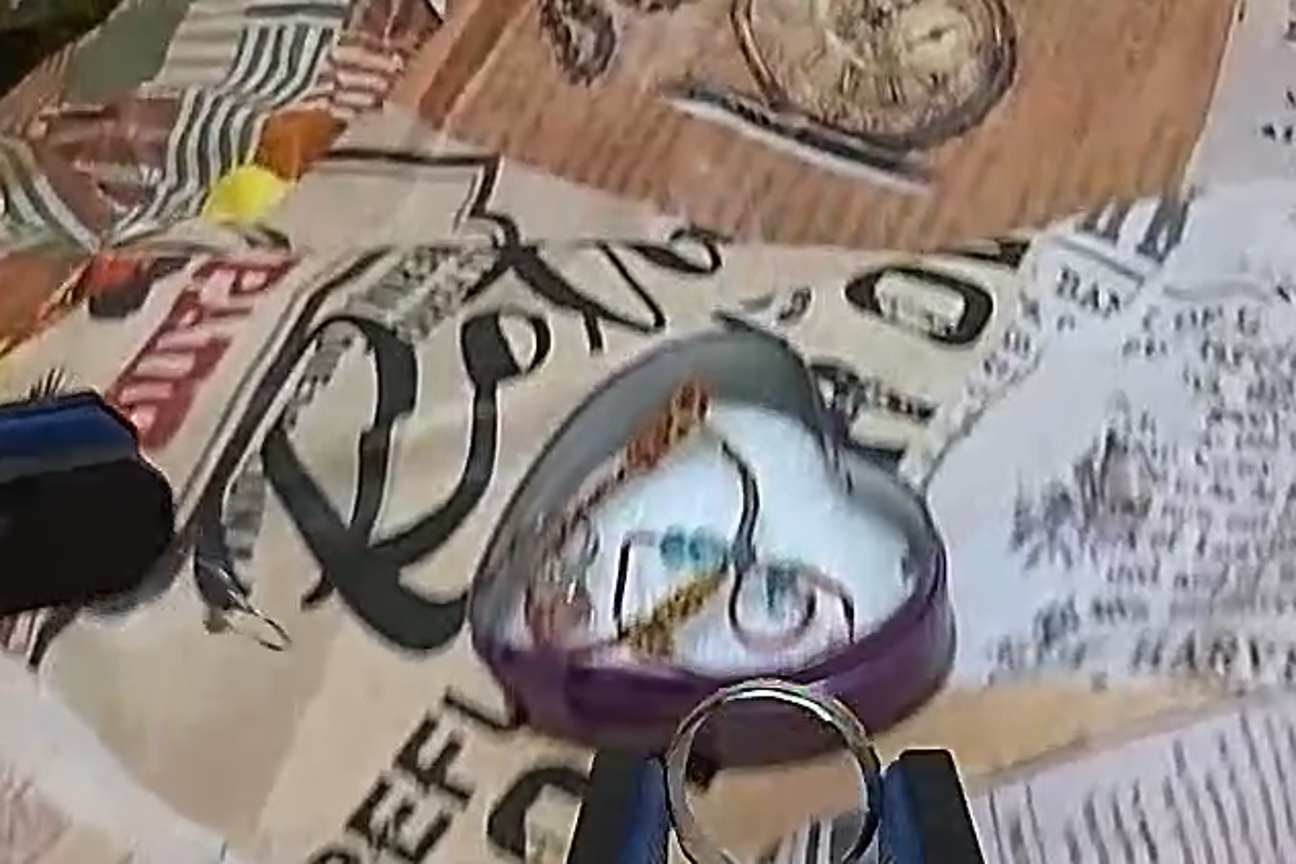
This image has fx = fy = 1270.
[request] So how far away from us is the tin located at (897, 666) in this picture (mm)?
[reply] The camera is 254 mm from the tin located at (897, 666).
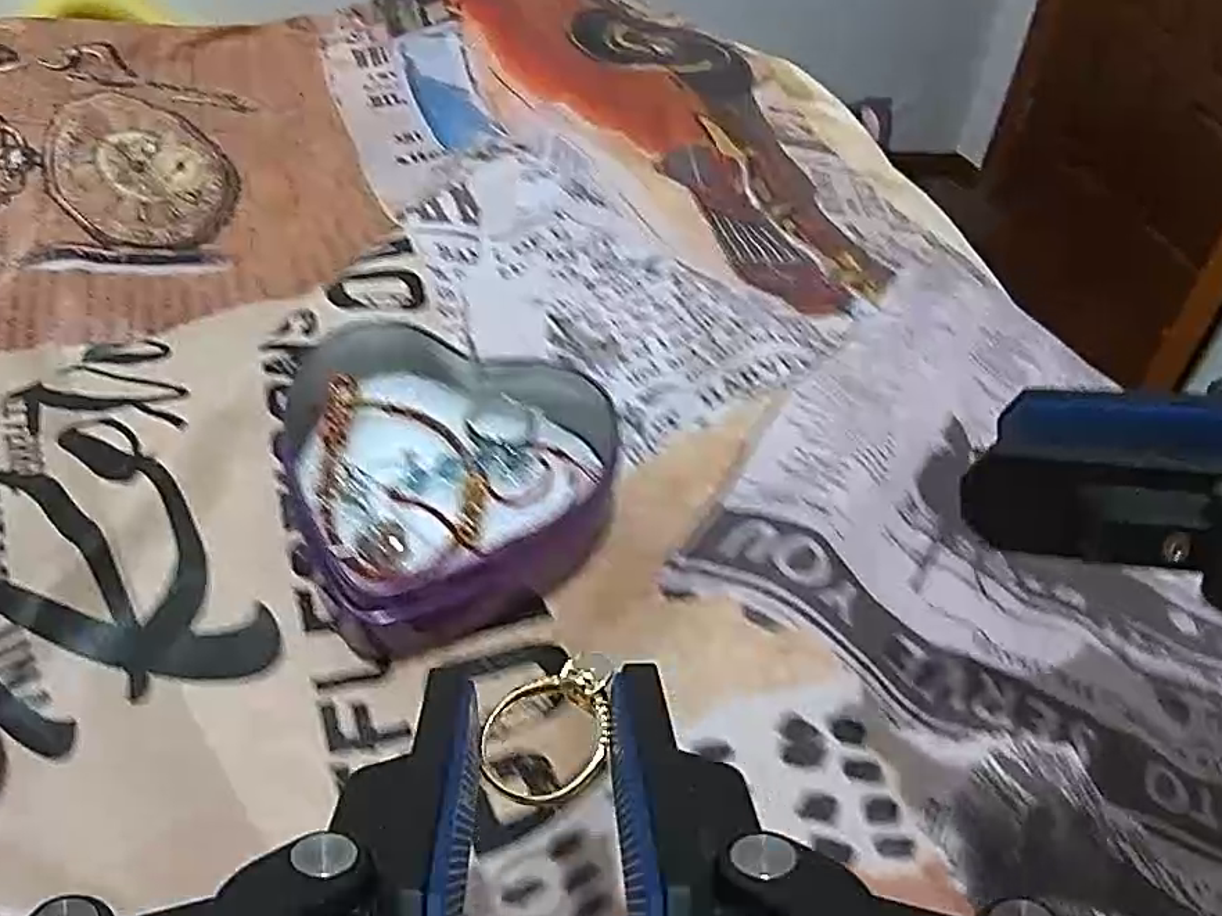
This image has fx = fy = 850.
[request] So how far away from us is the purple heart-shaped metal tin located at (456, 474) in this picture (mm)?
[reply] The camera is 243 mm from the purple heart-shaped metal tin located at (456, 474).
